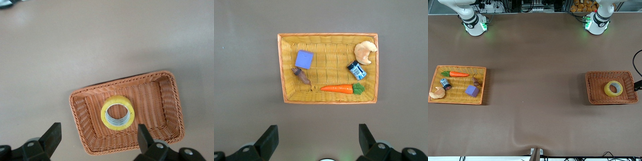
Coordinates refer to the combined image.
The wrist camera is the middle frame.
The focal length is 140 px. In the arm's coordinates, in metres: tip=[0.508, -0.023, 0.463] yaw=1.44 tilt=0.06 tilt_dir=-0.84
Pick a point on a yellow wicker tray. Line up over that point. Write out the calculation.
Yellow wicker tray: at (282, 68)
Going straight down, the gripper lands at: (328, 73)
Offset right in the picture ≈ -0.181 m
Offset up in the picture ≈ 0.032 m
Picture right, in the arm's axes = (cos(yaw), sin(yaw)) = (cos(1.44), sin(1.44)) = (0.130, 0.991)
Picture up, in the arm's axes = (-sin(yaw), cos(yaw)) = (-0.991, 0.130)
Move = offset right × picture right + offset up × picture up = -0.181 × (0.130, 0.991) + 0.032 × (-0.991, 0.130) = (-0.055, -0.175) m
New position = tip + move = (0.508, -0.023) + (-0.055, -0.175) = (0.453, -0.198) m
Length of the move = √((-0.055)² + (-0.175)²) = 0.183 m
Lined up already (within 0.02 m)? 0.183 ≥ 0.02, so no
